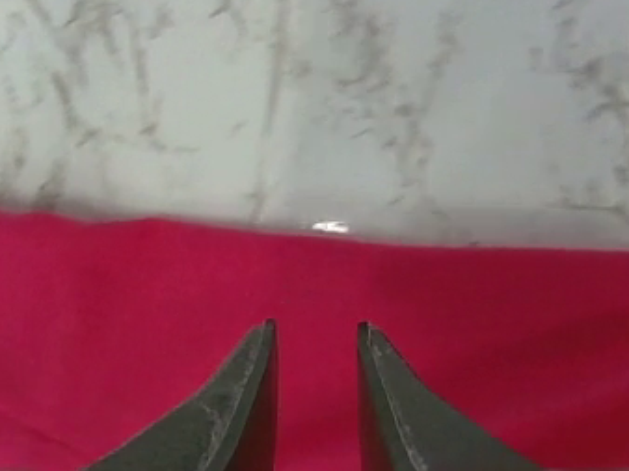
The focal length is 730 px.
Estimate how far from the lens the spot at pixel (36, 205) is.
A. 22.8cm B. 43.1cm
A
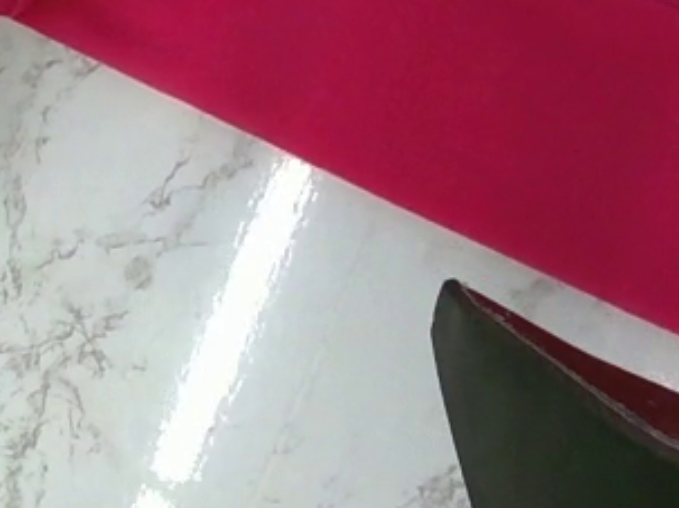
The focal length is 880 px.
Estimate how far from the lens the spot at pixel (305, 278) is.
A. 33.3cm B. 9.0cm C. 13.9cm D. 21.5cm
A
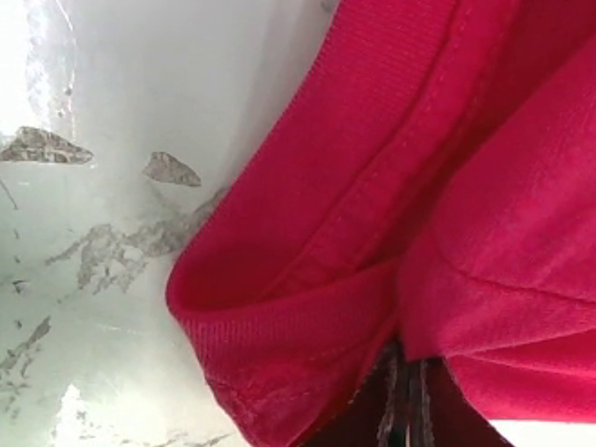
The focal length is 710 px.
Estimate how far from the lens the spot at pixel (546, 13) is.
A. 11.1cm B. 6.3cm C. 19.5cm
A
